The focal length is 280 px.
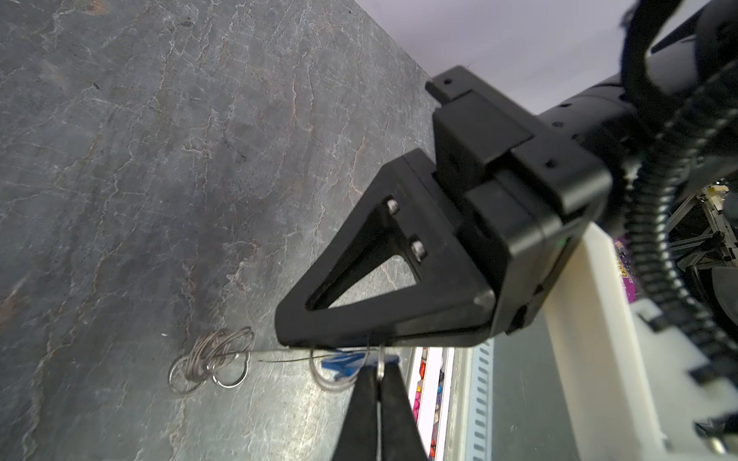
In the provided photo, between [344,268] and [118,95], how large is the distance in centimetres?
25.1

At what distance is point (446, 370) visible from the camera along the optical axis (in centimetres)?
33.2

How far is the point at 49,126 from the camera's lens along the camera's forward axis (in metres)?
0.200

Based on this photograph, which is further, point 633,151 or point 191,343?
point 191,343

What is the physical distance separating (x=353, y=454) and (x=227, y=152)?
0.265 metres

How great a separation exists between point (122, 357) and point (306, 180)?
0.194m

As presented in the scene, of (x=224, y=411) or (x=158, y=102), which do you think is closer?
(x=224, y=411)

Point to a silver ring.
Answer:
(335, 376)

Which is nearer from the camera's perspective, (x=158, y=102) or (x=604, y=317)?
(x=604, y=317)

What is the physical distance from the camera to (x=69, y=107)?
0.210m

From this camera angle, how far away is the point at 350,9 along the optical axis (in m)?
0.438

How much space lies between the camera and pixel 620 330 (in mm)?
72

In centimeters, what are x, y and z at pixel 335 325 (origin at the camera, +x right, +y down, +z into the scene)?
(-1.2, 3.2, 10.2)

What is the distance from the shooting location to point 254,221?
10.17 inches

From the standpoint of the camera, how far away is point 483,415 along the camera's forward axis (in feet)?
1.109

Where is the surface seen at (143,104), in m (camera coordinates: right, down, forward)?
(-0.190, -0.100, 0.237)

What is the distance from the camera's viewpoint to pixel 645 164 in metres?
0.084
